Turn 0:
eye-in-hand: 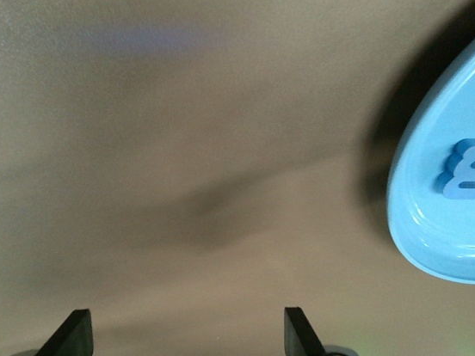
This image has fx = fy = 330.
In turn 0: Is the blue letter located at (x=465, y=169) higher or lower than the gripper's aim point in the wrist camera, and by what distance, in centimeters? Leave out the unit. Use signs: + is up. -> 7.0
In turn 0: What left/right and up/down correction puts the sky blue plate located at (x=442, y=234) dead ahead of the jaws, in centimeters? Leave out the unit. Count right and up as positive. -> [15.8, 2.7]
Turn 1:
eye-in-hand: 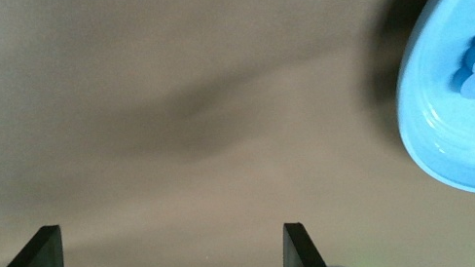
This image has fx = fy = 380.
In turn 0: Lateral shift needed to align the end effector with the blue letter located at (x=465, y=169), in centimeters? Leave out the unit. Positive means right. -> 14.8
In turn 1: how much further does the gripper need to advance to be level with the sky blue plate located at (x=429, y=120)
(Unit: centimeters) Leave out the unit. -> 3.7
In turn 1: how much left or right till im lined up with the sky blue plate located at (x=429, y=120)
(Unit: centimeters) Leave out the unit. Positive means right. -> 13.3
